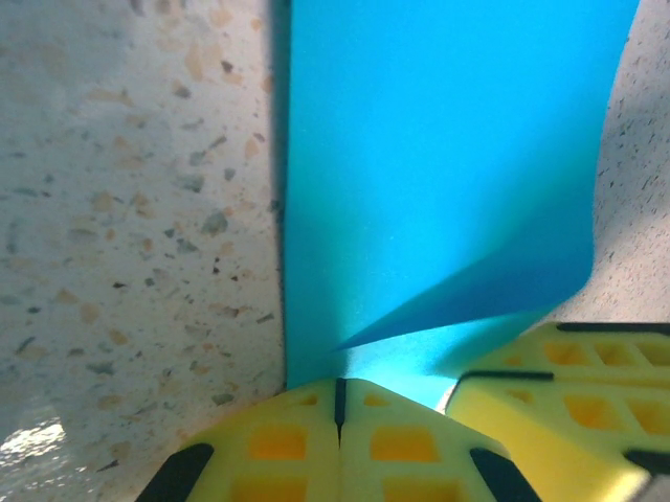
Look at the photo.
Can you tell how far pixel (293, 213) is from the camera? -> 0.065m
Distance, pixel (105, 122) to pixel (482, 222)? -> 0.081m
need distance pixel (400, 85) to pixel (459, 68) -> 0.014m
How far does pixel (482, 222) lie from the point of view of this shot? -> 0.097m
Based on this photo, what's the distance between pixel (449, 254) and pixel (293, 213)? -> 0.046m
